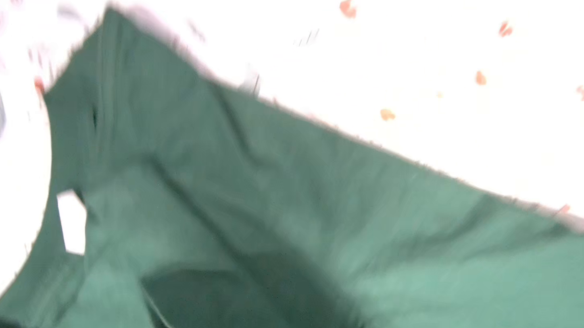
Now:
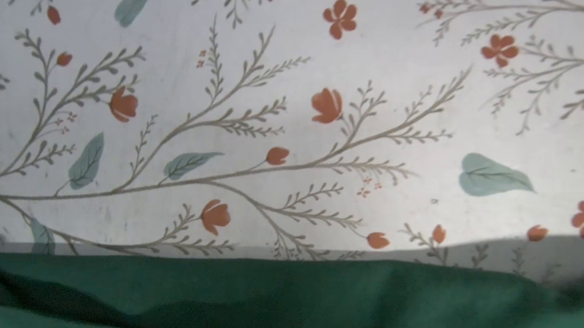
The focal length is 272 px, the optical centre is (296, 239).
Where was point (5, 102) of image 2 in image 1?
out of view
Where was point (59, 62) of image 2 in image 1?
out of view
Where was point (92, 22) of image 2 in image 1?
out of view
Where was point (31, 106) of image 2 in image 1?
out of view
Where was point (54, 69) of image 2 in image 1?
out of view
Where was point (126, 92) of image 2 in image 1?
[349, 1]
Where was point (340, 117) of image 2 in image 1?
[482, 85]
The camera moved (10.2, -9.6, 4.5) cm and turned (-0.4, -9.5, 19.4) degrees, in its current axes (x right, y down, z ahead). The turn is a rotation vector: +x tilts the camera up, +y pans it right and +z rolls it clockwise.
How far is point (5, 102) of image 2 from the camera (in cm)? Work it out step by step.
In image 1: out of view, so can't triangulate
Depth ≈ 14.9 cm
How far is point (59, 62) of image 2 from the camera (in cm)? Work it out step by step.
In image 1: out of view, so can't triangulate
Depth ≈ 14.5 cm
